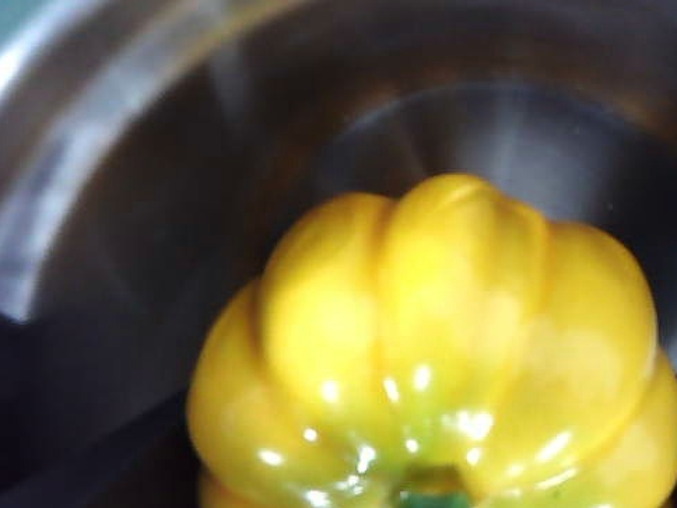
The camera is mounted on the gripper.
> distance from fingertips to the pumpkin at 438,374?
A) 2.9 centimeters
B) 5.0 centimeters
B)
